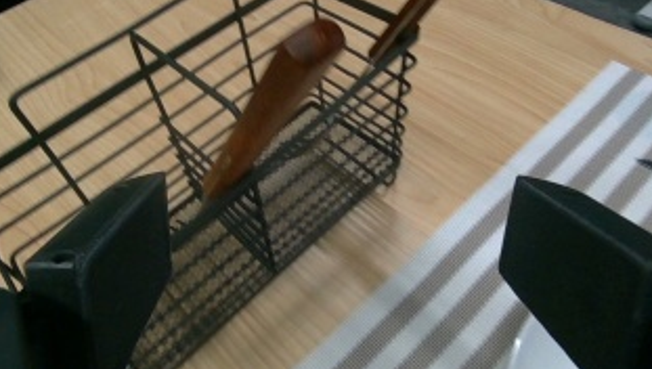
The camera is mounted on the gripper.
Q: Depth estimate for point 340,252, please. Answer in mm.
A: 288 millimeters
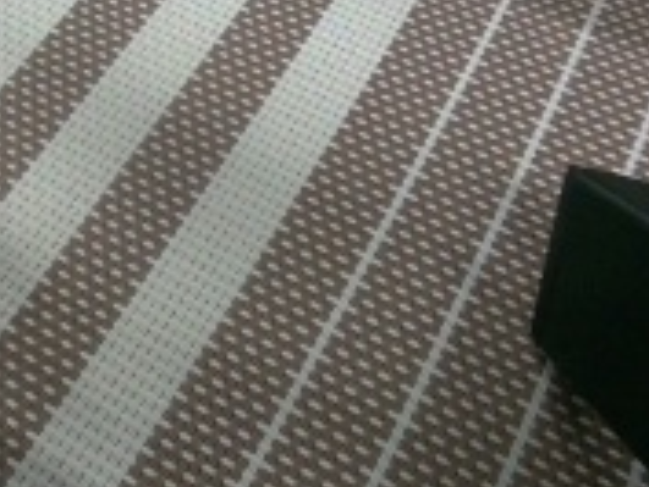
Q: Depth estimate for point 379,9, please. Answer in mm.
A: 128 millimeters
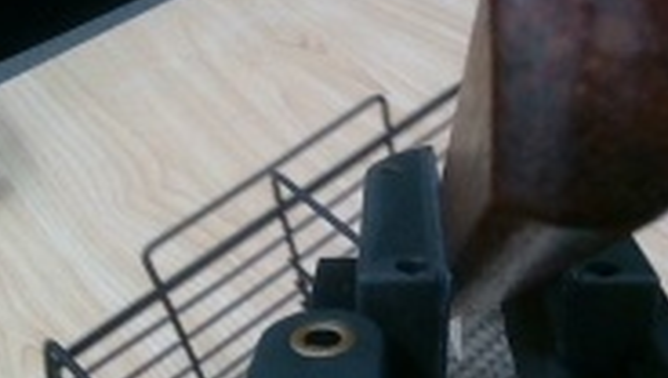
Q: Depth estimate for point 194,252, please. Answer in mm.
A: 475 millimeters
